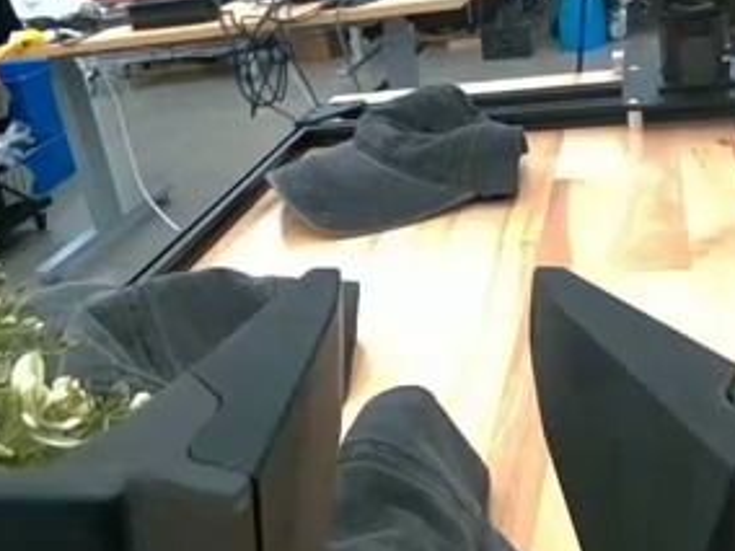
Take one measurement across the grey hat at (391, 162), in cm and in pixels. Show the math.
Physical size ≈ 19.4 cm
Opposite edges: (280, 193), (514, 128)
Size in pixels = √((514 - 280)² + (193 - 128)²) = 243 px
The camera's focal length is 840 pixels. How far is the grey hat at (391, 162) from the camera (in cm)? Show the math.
Distance = focal length × physical size / size in pixels = 840 × 19.4 / 243 = 67.1 cm
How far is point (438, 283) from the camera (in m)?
0.530
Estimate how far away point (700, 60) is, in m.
0.710
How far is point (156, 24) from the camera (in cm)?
246.7
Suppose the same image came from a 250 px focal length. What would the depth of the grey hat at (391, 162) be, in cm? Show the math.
Distance = focal length × physical size / size in pixels = 250 × 19.4 / 243 = 20.0 cm
